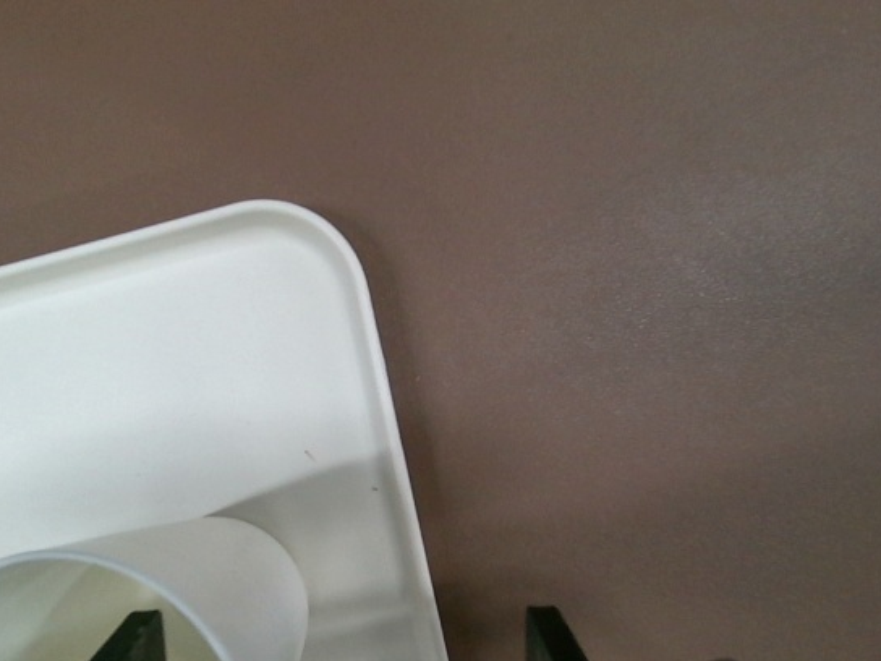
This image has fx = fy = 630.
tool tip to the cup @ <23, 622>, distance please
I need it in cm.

8.2 cm

